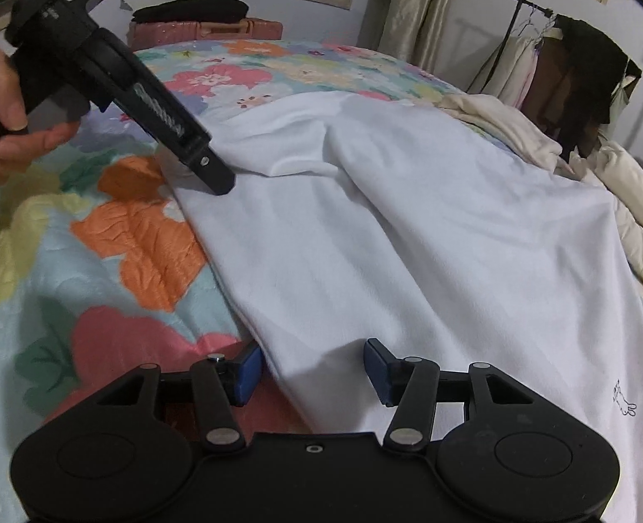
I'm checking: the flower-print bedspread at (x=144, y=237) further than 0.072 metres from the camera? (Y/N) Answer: Y.
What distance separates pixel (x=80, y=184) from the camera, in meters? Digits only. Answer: 0.178
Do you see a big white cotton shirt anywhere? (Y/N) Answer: Y.
